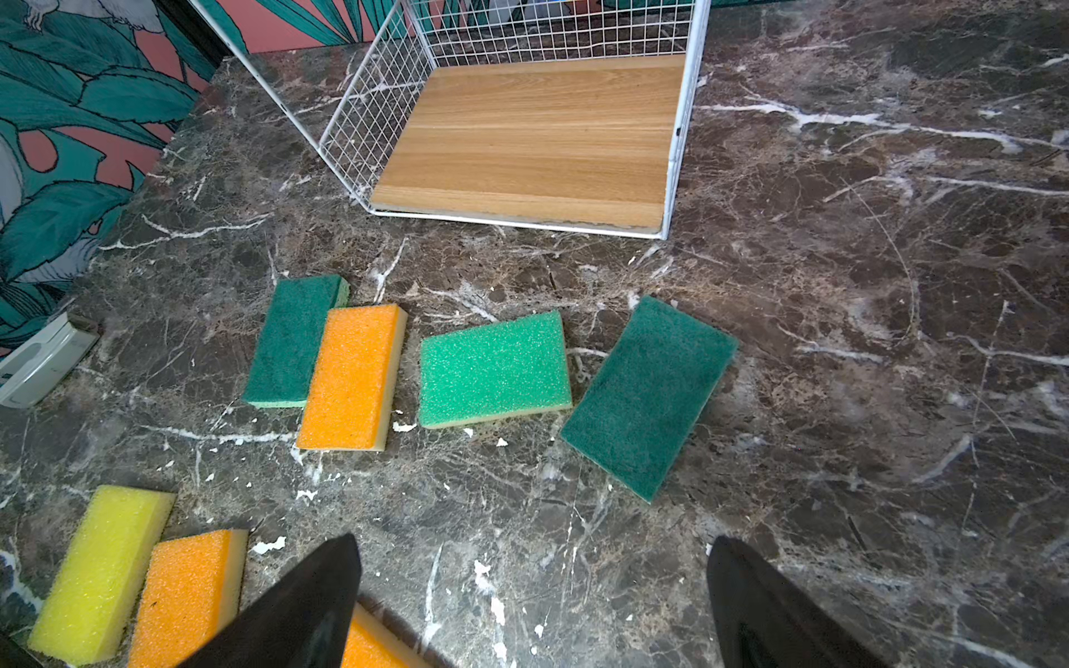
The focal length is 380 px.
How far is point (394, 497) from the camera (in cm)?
28.8
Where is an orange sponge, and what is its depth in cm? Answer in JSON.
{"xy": [354, 379], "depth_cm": 31.2}
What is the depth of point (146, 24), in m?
0.57
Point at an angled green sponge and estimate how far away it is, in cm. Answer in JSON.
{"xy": [632, 421], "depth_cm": 24.5}
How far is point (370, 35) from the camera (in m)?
0.56
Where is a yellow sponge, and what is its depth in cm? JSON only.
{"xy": [87, 608], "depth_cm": 29.6}
